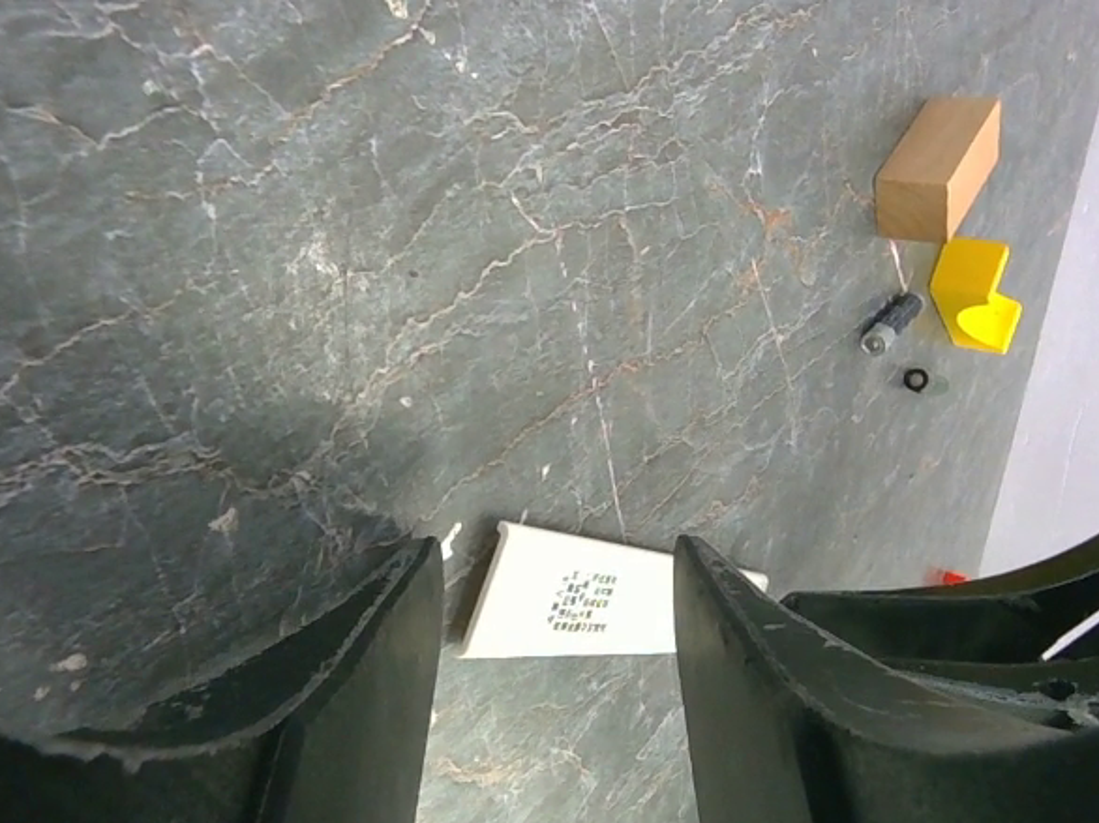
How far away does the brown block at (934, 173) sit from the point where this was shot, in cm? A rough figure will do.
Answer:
26 cm.
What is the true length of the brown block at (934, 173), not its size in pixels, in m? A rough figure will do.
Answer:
Around 0.06 m, longest side.
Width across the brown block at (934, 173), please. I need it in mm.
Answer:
Maybe 31 mm.
